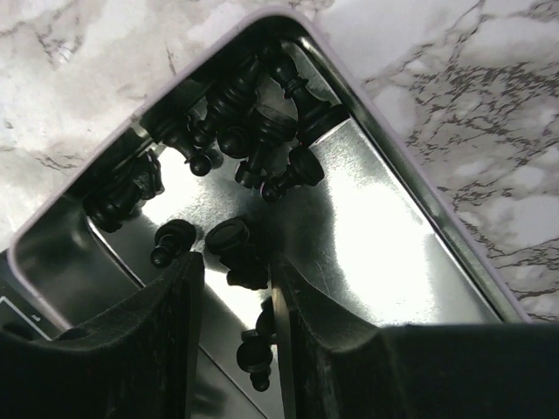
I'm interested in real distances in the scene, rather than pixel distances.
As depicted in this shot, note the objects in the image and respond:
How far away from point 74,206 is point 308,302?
3.97 inches

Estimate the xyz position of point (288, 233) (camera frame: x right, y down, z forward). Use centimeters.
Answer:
(0.4, 1.0, 15.9)

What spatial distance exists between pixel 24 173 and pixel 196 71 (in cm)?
10.6

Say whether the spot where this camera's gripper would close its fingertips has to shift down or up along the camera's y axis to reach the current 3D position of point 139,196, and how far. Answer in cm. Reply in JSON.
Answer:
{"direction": "up", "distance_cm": 2.5}

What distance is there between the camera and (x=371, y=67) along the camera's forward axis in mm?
140

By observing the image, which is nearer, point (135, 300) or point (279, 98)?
point (135, 300)

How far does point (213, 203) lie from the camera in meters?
0.16

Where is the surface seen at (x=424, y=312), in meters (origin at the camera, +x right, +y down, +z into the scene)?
(0.061, 0.044, 0.166)

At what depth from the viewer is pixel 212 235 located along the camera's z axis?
155 mm

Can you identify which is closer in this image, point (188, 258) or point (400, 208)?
point (188, 258)

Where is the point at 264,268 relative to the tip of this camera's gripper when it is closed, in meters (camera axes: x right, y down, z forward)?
(0.010, 0.005, 0.014)

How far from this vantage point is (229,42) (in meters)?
0.10

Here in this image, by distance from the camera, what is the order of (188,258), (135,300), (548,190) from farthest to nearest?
(548,190)
(188,258)
(135,300)

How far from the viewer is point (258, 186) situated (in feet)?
0.47

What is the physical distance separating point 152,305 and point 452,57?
0.13 metres

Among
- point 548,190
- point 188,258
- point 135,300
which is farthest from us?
point 548,190

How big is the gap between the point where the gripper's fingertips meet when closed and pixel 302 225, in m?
0.03

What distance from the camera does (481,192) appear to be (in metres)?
0.15

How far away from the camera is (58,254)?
0.443ft

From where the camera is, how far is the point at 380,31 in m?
0.14

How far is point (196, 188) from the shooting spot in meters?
0.15

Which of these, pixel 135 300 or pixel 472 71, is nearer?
pixel 135 300

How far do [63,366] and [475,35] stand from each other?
155 millimetres

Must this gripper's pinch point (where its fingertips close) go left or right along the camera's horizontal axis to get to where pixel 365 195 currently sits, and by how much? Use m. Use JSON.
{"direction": "right", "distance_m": 0.051}

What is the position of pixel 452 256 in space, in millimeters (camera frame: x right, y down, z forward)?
(70, 19, 159)

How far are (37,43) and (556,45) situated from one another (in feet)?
0.62

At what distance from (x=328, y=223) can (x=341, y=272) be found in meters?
0.02
